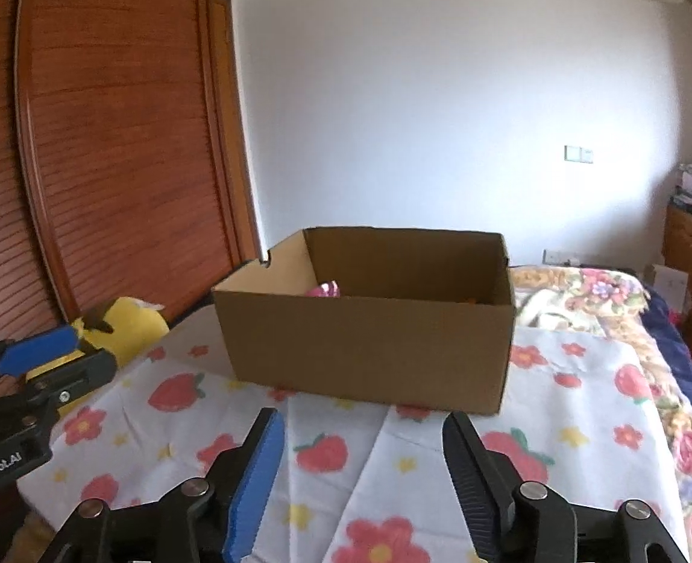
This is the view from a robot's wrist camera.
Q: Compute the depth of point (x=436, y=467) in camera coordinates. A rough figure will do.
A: Roughly 28 cm
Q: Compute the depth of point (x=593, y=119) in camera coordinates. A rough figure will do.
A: Roughly 147 cm
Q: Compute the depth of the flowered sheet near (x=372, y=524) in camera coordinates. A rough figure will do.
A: Roughly 23 cm
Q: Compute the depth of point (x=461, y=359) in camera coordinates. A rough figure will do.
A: Roughly 31 cm
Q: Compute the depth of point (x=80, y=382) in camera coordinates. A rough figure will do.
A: Roughly 14 cm
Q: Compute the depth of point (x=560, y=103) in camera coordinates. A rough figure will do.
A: Roughly 151 cm
